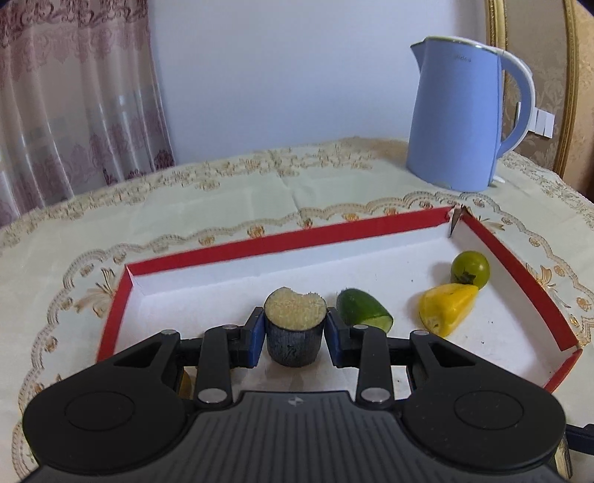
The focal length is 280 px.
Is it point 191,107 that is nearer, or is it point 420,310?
point 420,310

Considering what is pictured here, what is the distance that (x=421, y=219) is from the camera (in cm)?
24.7

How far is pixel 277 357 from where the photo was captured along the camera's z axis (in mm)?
156

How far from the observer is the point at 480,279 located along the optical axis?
7.20 inches

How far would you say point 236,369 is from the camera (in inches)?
6.44

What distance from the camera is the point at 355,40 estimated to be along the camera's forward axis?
75.8 centimetres

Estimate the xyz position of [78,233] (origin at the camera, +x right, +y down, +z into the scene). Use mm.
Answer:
(-314, -19, 313)

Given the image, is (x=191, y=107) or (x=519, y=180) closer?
(x=519, y=180)

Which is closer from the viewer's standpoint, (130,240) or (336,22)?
(130,240)

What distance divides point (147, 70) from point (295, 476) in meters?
1.298

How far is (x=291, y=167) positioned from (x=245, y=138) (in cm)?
73.1

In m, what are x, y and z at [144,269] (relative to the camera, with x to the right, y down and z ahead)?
(-0.126, 0.019, 0.208)

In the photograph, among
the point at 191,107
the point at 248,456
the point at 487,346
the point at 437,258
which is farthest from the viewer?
the point at 191,107

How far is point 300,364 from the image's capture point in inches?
6.28

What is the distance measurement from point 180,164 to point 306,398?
4.224ft

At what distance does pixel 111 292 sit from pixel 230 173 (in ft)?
0.862

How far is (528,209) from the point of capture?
1.033ft

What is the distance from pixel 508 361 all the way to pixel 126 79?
50.91 inches

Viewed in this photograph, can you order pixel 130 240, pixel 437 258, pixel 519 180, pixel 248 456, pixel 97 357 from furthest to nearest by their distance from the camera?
1. pixel 519 180
2. pixel 130 240
3. pixel 437 258
4. pixel 97 357
5. pixel 248 456

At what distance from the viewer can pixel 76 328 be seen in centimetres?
18.6

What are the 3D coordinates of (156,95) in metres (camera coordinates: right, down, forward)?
(-0.590, -0.644, 0.952)

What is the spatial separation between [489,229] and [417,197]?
10.4 cm

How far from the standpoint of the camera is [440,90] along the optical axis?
0.308m
